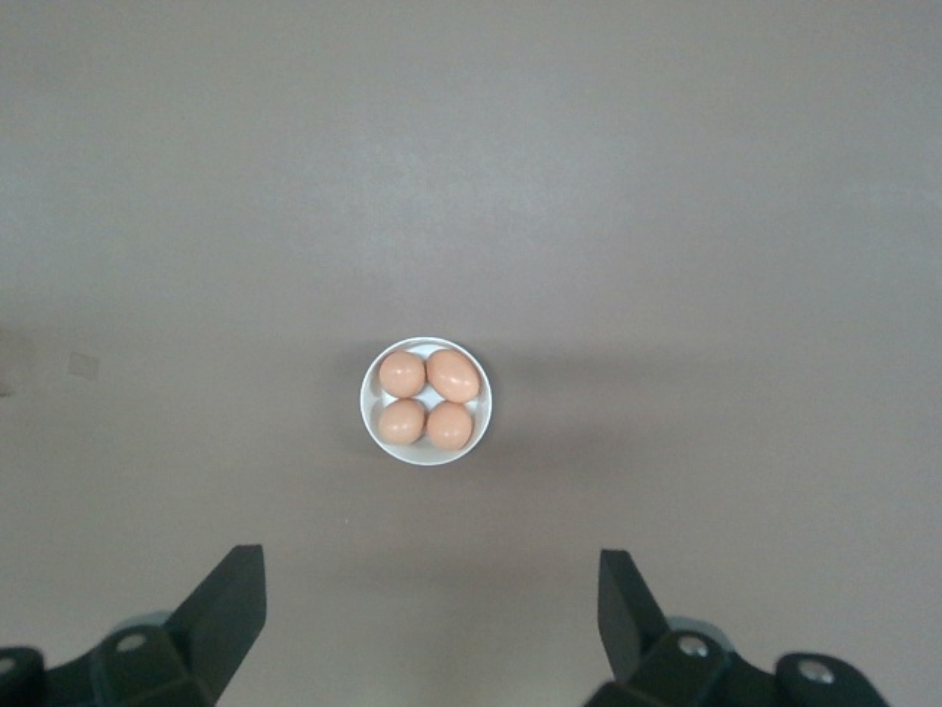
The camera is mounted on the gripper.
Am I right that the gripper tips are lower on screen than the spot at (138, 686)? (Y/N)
N.
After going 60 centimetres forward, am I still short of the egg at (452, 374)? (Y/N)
N.
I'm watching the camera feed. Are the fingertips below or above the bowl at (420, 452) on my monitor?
Below.
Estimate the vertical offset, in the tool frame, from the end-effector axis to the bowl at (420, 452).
Down by 7.5 centimetres.
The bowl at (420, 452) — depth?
Approx. 53.8 centimetres.
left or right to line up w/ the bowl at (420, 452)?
Left.
